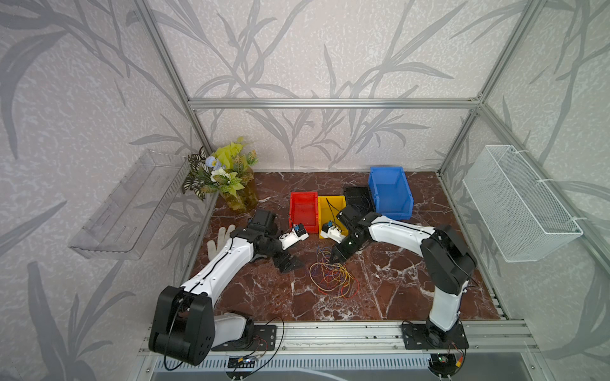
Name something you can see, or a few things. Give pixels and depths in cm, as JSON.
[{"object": "artificial plant in vase", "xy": [226, 171], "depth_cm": 91.3}]
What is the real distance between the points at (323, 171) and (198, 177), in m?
0.61
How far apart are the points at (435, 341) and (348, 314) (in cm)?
26.9
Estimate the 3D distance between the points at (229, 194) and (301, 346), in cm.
58.5
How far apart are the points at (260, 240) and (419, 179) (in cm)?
90.4
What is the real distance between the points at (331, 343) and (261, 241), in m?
0.41
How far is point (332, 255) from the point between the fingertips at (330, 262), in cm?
3.6
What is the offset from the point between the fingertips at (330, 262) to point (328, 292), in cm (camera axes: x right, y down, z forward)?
-0.7, 9.9, -3.0
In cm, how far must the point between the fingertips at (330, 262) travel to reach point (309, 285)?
11.4
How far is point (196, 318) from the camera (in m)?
0.41
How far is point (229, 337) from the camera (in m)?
0.58
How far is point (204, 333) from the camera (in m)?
0.42
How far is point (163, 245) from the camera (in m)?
0.85
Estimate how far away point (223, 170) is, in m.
0.91
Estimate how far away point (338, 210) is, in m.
0.77
